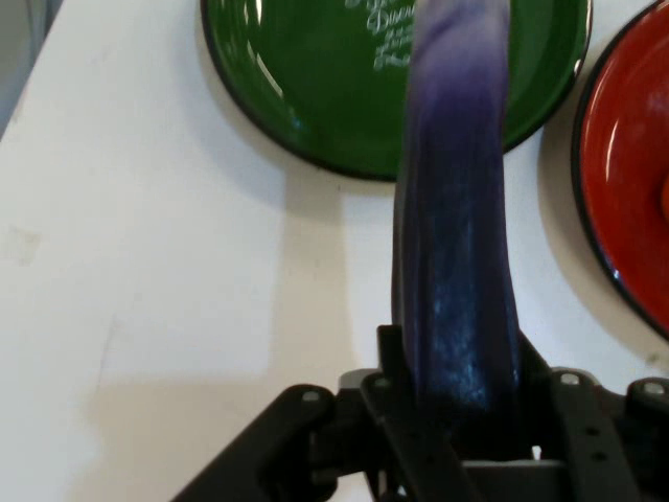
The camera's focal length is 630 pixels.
Q: Which would the camera see as farther away: the eggplant at column 459, row 241 or the green plate at column 315, row 94?
A: green plate
Q: Please report the distance between the lens and the spot at pixel column 73, row 225. Answer in centimeters. Number only.
A: 37.6
Q: Can you tell how far the spot at pixel column 640, row 159 is from the camera? Answer in centimeters. Number only.
A: 37.5
Q: How far off is the spot at pixel column 578, row 222 from whoever took this picture? Answer in centimeters. Number only.
A: 37.5
Q: please estimate depth for the spot at pixel column 653, row 274
Answer in centimeters. Number only.
A: 35.7
Q: Where along the depth axis is the spot at pixel column 28, row 113, counting from the camera? Answer in centimeters. Number only.
A: 38.9
